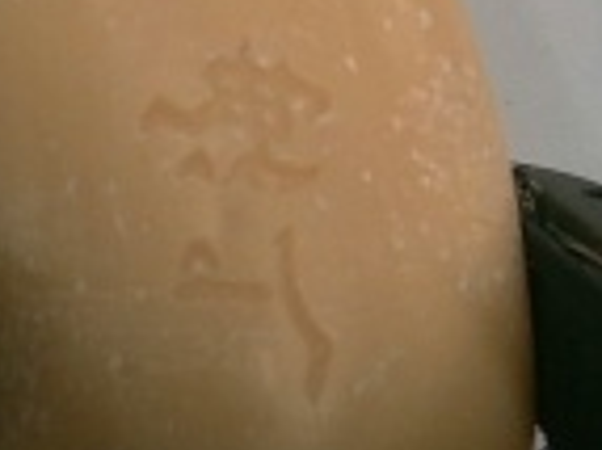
Judging by eye, the spot at (431,275) is 8.1cm from the camera.
From the lens, the spot at (170,128) is about 7.6cm away.
From the spot at (448,233) to the spot at (553,279) it is 1.2cm.
Between the spot at (578,2) and the spot at (288,271), the distance is 7.5cm.
Measured from the camera, the spot at (418,220) is 8.1cm away.
The depth of the spot at (288,271) is 7.5cm.
Measured from the camera, the spot at (553,279) is 8.8cm away.
